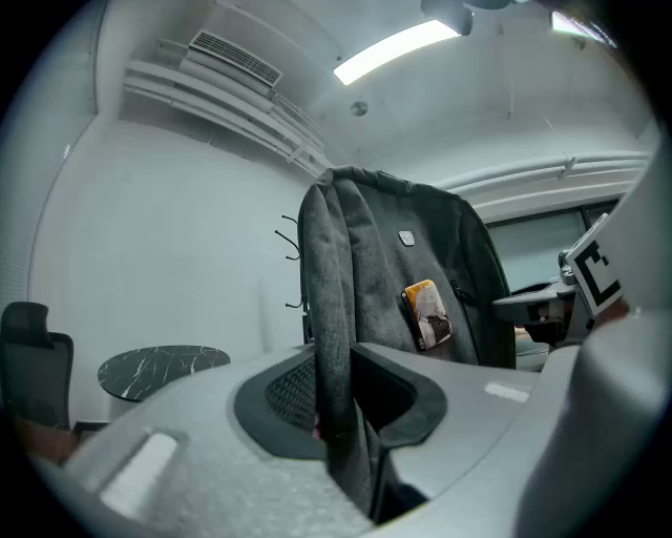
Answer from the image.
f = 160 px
The distance between the lens and point (x=323, y=291) is 10.3 centimetres.
Going straight from point (x=477, y=289) to point (x=207, y=291) covers 160.5 centimetres.
The straight-line distance between point (x=252, y=223) and point (x=436, y=148) is 250.7 centimetres.
In camera coordinates, point (x=207, y=291) has a depth of 112.0 centimetres.
Point (x=477, y=289) sits 17.0 centimetres from the camera.
Going straight from point (x=195, y=205) to point (x=323, y=291) covers 167.5 centimetres.
